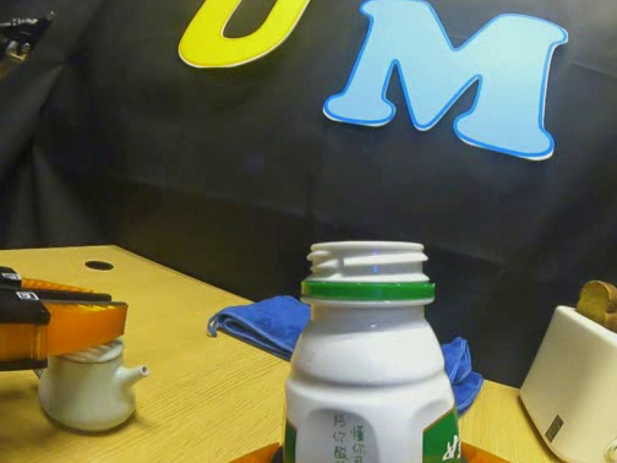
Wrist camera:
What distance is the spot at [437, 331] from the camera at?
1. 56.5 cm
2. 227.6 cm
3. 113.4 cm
1
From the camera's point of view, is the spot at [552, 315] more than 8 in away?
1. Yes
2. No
1
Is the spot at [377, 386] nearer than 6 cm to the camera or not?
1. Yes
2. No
2
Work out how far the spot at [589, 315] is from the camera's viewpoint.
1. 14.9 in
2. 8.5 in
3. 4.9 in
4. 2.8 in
1
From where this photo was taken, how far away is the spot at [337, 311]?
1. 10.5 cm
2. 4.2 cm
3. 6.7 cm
1
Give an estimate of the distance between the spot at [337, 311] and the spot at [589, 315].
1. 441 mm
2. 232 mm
1
